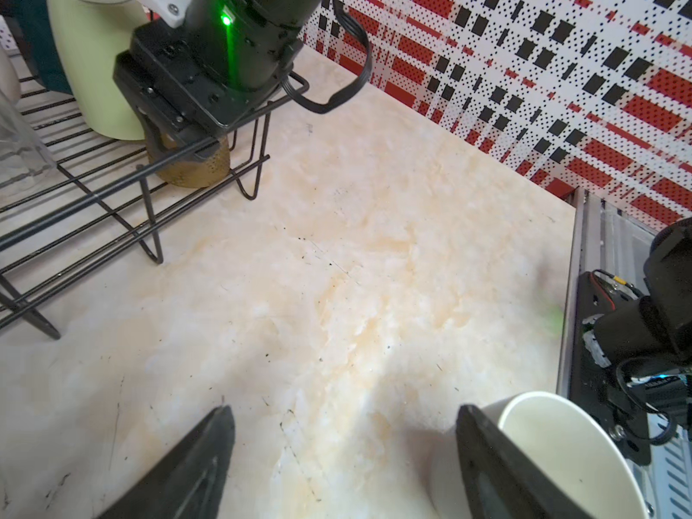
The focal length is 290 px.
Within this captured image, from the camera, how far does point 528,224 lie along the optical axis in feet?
1.387

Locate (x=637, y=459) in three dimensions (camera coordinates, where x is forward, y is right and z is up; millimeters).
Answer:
(256, 256, -164)

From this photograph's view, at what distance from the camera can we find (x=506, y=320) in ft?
1.048

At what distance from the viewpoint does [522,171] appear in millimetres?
554

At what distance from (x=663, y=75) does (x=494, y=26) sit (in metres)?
0.234

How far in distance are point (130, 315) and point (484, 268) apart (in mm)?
360

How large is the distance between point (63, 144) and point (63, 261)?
0.472 ft

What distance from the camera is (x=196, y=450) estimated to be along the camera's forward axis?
0.232ft

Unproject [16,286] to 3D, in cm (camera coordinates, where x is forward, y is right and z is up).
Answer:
(22.1, -25.1, -2.0)

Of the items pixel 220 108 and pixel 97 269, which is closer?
pixel 220 108

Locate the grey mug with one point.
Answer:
(553, 450)

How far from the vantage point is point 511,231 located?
404 millimetres

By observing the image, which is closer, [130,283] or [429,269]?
[130,283]

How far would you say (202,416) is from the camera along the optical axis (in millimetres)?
207

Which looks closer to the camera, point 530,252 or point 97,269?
point 97,269

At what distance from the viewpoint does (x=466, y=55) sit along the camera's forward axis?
495mm

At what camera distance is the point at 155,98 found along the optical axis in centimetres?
18.0

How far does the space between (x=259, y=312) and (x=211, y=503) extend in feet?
0.600
